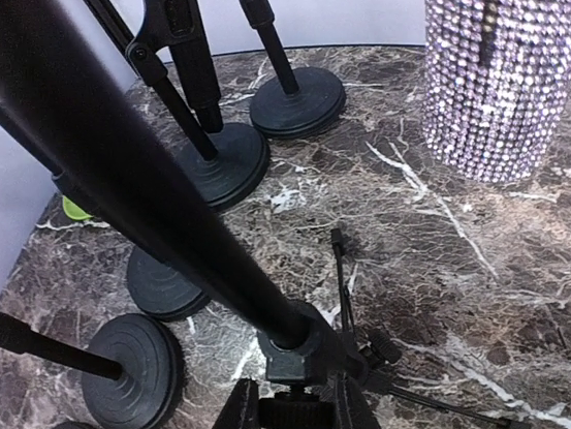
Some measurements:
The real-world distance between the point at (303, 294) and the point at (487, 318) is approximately 14 cm.
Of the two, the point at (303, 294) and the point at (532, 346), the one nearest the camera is the point at (532, 346).
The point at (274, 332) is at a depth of 8 cm.
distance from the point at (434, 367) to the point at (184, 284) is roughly 20 cm
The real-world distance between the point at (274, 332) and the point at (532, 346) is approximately 21 cm.
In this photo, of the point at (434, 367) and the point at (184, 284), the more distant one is the point at (184, 284).
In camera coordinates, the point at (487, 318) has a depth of 21 cm.
